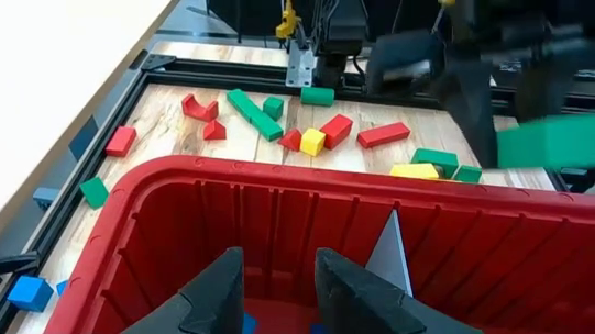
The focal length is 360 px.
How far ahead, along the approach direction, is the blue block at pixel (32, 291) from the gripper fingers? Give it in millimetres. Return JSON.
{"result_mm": 244}
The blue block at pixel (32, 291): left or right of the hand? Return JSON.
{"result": "left"}
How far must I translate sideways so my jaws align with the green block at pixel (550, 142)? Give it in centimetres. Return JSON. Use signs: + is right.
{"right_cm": 17.5}
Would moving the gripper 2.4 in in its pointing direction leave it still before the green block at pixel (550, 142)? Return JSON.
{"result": true}
